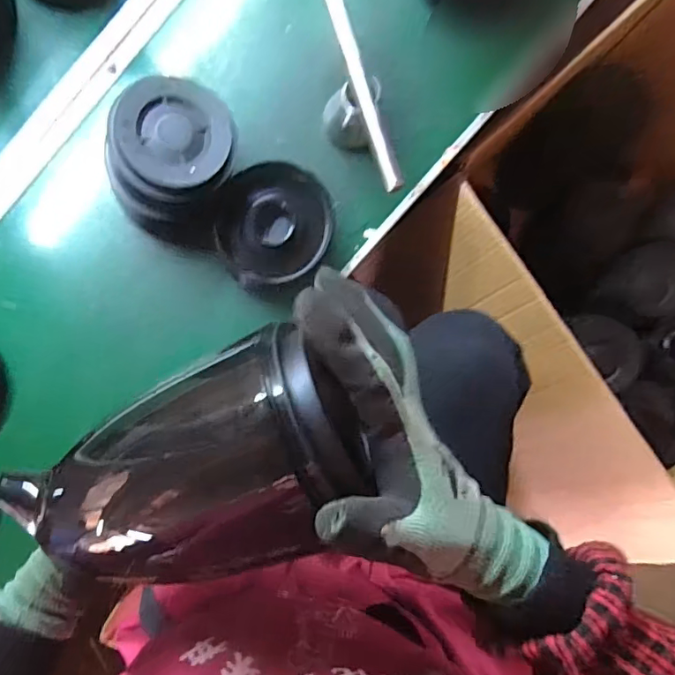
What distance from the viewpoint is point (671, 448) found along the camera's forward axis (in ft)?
3.05

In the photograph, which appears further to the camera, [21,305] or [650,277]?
[650,277]

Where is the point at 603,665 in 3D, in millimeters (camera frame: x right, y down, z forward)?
(141, 177, 277)

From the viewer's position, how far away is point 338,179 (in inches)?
23.61

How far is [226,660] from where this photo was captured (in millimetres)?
289

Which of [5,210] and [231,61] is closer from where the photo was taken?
[5,210]

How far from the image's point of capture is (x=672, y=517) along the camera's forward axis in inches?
26.90

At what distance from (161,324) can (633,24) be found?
797mm

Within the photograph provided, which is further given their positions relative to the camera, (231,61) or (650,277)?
(650,277)

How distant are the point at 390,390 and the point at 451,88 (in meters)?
0.51

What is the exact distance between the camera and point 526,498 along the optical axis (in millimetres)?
808

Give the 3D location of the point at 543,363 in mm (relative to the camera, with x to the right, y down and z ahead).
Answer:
(244, 39, 682)

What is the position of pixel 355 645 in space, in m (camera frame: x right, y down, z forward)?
(0.012, 0.215, 0.334)

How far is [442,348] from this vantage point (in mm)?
541

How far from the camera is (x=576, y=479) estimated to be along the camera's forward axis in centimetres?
75.6

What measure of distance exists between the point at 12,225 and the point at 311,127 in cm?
35.0

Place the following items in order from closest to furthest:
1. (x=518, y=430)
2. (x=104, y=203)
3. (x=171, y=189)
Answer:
1. (x=171, y=189)
2. (x=104, y=203)
3. (x=518, y=430)

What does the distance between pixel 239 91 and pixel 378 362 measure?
46.8 centimetres

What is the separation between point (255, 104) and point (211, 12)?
0.353ft

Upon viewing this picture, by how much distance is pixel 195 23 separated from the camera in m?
0.60

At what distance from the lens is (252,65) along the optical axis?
1.995 feet

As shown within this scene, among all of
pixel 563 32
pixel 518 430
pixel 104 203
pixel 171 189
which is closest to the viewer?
pixel 171 189

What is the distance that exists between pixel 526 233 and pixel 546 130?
172 millimetres
